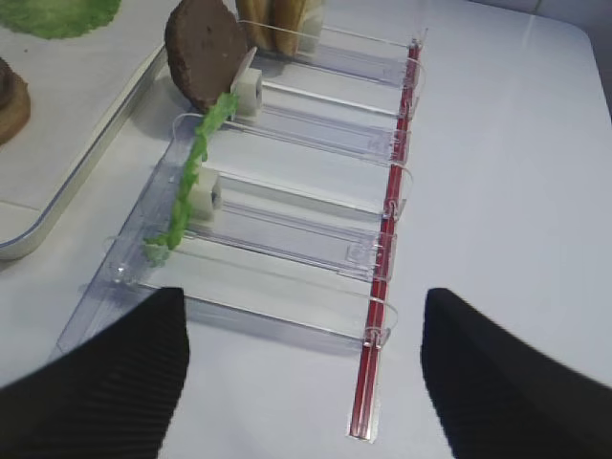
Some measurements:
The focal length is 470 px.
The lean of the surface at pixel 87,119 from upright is 89 deg.
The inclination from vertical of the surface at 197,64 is 28 deg.
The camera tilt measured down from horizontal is 55 deg.
